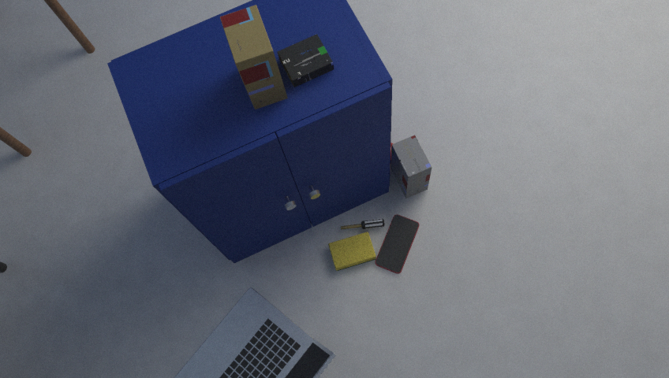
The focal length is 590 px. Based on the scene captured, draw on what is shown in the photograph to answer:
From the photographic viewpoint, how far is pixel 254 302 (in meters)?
1.545

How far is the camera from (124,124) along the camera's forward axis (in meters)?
1.776

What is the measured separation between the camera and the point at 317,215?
5.078ft

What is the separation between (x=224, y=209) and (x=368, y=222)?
0.461m

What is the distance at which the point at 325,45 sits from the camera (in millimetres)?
1148

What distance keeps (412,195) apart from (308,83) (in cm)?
60.6

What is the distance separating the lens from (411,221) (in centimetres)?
159.2

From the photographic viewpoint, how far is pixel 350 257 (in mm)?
1549

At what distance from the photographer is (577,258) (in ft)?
5.025

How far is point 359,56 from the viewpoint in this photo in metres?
1.134

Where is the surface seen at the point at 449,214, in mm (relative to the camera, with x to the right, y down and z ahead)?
(309, 69, 1599)

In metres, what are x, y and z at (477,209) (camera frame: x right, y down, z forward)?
(0.385, 0.056, 1.598)

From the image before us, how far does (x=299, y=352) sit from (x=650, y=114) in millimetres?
1161

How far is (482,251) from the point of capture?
61.31 inches

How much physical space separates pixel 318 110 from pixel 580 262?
857 mm

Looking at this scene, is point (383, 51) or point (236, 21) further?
point (383, 51)

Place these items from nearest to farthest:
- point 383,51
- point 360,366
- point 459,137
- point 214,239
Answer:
point 214,239
point 360,366
point 459,137
point 383,51

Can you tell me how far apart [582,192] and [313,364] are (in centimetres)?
84.6

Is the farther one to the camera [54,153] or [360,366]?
[54,153]

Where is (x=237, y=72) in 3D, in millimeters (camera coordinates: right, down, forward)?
(-186, -224, 1142)

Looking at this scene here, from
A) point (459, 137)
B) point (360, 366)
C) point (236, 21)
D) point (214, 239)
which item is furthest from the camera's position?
point (459, 137)

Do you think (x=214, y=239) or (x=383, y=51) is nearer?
(x=214, y=239)

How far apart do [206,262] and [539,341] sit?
2.893 ft
